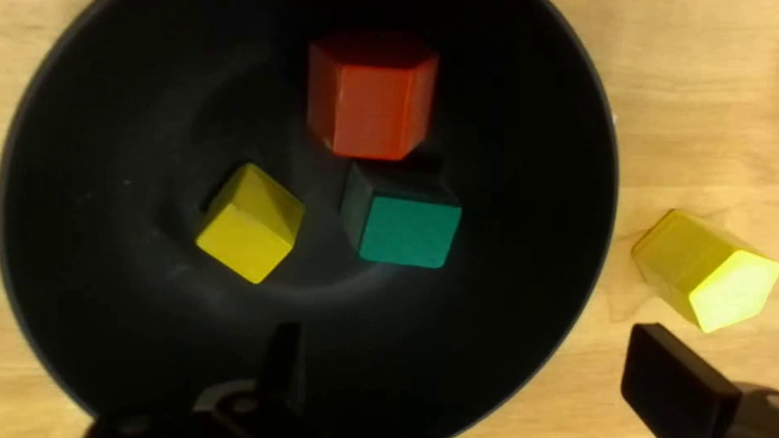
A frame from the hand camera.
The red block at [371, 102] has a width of 1.5 inches.
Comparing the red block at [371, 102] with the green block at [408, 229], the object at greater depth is the green block.
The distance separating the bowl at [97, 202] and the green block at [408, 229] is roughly 3.8 inches.
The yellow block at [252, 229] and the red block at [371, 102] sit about 2.3 inches from each other.
